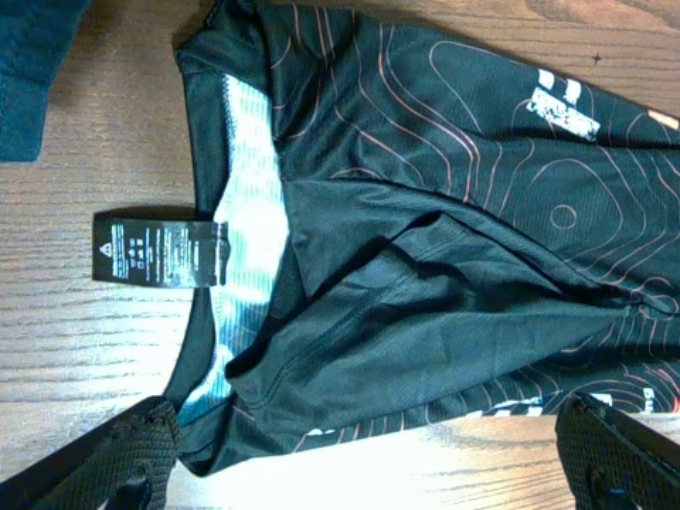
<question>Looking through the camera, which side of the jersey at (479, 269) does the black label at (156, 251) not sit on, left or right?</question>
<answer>right</answer>
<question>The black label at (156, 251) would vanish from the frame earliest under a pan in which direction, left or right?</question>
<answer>right</answer>
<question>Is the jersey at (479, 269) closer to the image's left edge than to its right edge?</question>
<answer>no</answer>
